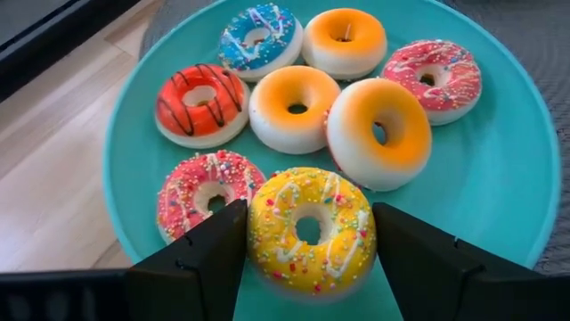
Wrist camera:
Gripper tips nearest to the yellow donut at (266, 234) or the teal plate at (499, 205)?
yellow donut

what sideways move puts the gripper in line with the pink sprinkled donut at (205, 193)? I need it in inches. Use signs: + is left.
1.8

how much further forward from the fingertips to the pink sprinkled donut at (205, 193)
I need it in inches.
0.6

